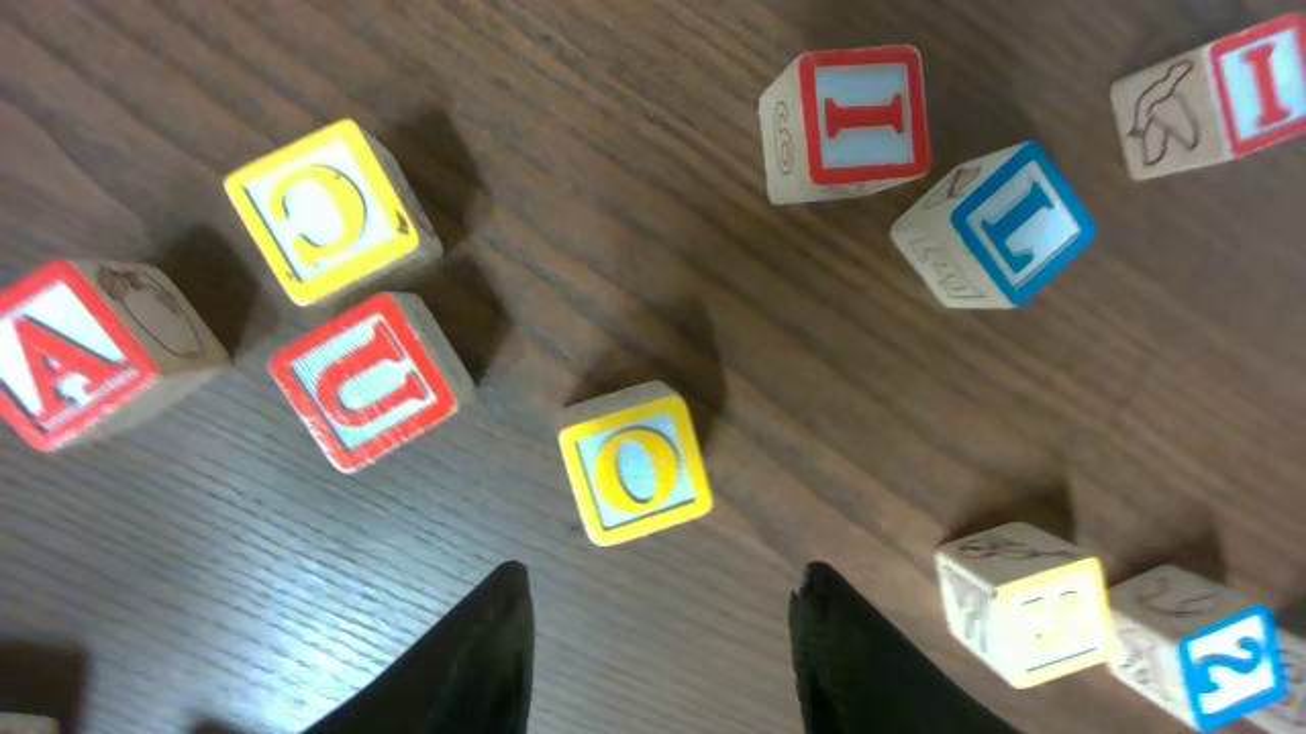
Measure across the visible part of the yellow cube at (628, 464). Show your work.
Real size ≈ 3.0 cm
Endpoints: (570, 482), (697, 443)
Size in pixels = √((697 - 570)² + (482 - 443)²) = 133 px
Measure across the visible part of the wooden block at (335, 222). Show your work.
Real size ≈ 3.1 cm
Endpoints: (296, 143), (365, 281)
Size in pixels = √((365 - 296)² + (281 - 143)²) = 154 px
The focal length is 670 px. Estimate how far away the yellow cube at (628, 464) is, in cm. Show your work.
Depth = focal length × real size / size in pixels = 670 × 3.0 / 133 = 15.1 cm
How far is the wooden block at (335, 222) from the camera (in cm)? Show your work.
Depth = focal length × real size / size in pixels = 670 × 3.1 / 154 = 13.5 cm
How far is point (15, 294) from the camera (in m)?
0.130
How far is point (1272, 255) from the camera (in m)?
0.205
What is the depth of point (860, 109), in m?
0.151
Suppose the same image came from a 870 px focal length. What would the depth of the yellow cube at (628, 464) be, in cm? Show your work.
Depth = focal length × real size / size in pixels = 870 × 3.0 / 133 = 19.6 cm
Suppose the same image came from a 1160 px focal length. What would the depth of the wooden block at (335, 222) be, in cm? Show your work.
Depth = focal length × real size / size in pixels = 1160 × 3.1 / 154 = 23.4 cm
